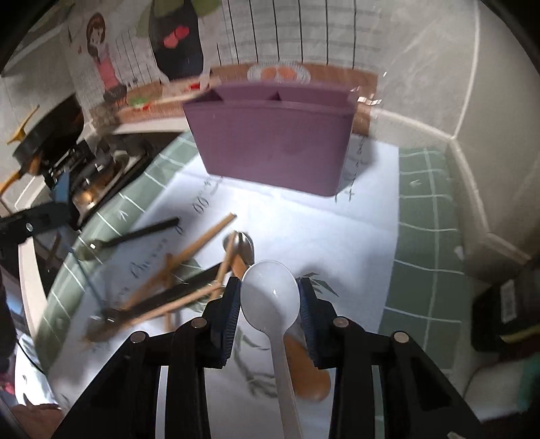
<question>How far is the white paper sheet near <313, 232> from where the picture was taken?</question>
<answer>20.2 cm</answer>
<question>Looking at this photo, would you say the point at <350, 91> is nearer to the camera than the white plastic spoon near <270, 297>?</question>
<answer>no</answer>
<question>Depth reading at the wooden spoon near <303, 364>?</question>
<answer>12.6 cm</answer>
